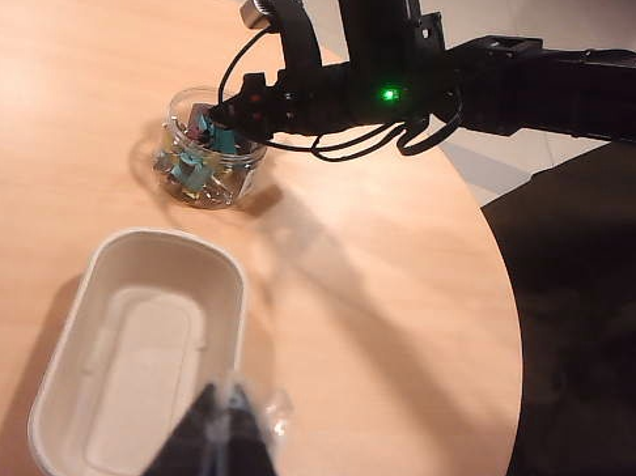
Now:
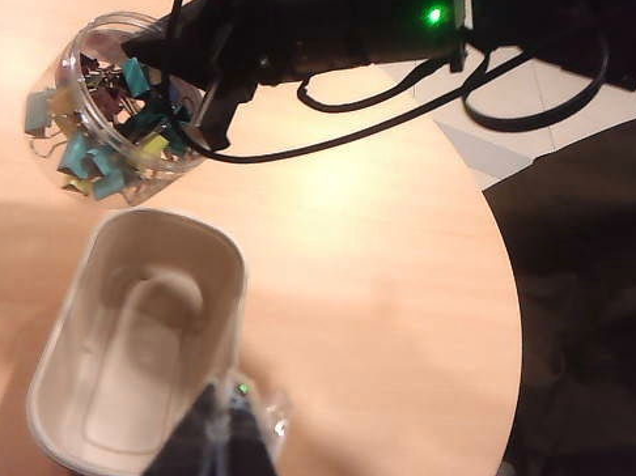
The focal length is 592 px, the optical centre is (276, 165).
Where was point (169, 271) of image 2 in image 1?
[171, 291]
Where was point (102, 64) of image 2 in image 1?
moved
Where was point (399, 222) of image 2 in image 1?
[399, 241]
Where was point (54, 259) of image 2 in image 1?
[55, 280]
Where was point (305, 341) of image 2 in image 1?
[306, 362]
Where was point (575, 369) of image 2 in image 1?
[576, 387]
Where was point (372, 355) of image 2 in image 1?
[373, 374]
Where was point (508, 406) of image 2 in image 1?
[509, 427]
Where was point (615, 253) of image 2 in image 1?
[615, 269]
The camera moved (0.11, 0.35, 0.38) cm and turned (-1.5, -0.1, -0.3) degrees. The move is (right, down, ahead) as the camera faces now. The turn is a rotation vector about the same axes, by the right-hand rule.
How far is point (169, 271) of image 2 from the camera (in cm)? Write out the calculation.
In image 1: (171, 291)
Lens distortion: small
Corrected for the turn = (171, 291) rotated by (1.5, 0.1, 0.3) degrees = (172, 274)
Disparity in x = 172 - 169 = 3 px, too small to triangulate
Depth by eye ~ 46.5 cm
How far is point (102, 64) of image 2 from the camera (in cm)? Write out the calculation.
In image 1: it moved, so can't triangulate
Depth by eye ~ 35.6 cm
